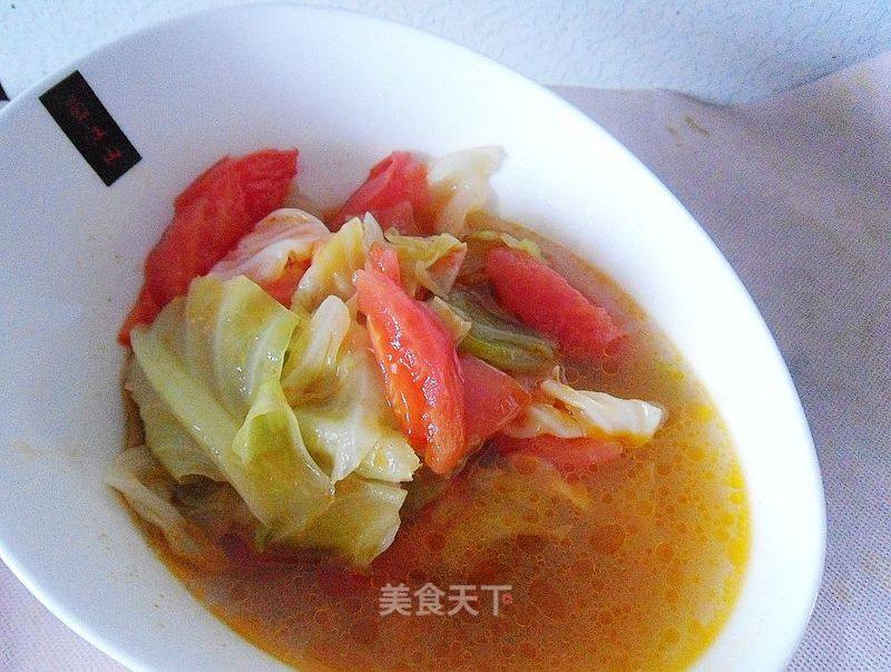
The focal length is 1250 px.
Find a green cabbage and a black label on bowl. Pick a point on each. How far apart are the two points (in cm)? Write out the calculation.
Green cabbage: pixel (236, 395), depth ≈ 30.7 cm
Black label on bowl: pixel (90, 127), depth ≈ 31.3 cm
Gap across the image ≈ 7.7 cm
Depth gap = 31.3 - 30.7 = 0.6 cm
Total distance = √(gap across the image² + depth gap²) = √(7.7² + 0.6²) = 7.7 cm
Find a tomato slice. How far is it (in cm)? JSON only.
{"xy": [417, 368], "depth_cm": 30.3}
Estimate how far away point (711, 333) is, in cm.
32.8
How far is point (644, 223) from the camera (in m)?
0.332
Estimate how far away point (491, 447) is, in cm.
32.3
